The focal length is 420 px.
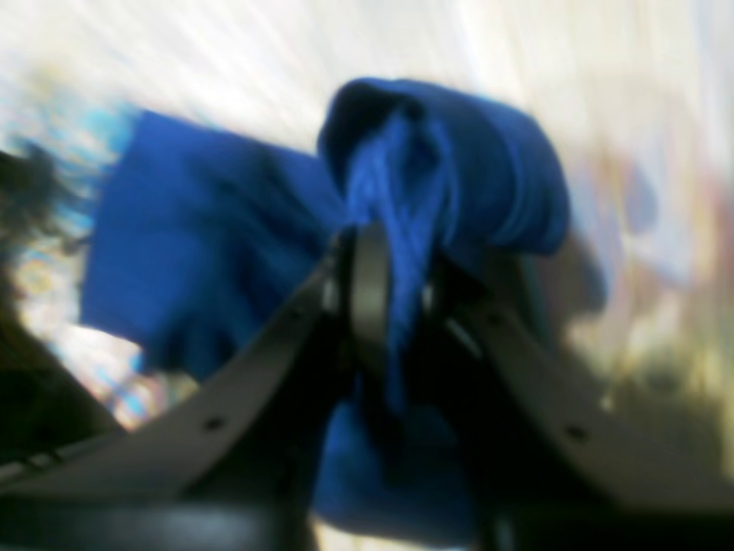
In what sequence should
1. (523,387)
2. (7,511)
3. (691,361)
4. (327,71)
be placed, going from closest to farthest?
(7,511) → (523,387) → (691,361) → (327,71)

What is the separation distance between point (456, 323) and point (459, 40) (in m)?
0.199

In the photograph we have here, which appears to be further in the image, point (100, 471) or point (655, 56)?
point (655, 56)

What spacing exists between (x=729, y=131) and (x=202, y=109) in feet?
1.003

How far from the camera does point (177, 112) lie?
1.006ft

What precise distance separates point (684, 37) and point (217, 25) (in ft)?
0.909

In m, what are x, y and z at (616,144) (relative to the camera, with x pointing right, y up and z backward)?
(0.121, 0.064, -0.196)

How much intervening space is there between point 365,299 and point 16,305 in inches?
16.78

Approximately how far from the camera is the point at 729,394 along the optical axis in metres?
0.179

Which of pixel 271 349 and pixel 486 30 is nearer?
pixel 271 349

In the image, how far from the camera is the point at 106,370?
339mm

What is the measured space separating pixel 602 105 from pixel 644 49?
0.098ft

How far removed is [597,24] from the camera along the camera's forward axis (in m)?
0.196

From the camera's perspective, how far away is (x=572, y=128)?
0.204 meters

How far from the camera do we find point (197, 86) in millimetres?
301

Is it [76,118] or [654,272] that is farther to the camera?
[76,118]

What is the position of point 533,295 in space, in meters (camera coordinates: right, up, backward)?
(0.087, -0.011, -0.213)

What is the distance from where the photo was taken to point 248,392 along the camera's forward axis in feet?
0.215

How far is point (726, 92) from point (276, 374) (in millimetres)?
228

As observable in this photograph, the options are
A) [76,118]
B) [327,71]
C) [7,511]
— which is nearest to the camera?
[7,511]

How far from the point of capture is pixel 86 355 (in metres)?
0.348

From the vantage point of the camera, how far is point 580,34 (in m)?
0.200

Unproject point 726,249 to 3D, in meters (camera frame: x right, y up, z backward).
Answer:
(0.163, 0.012, -0.179)
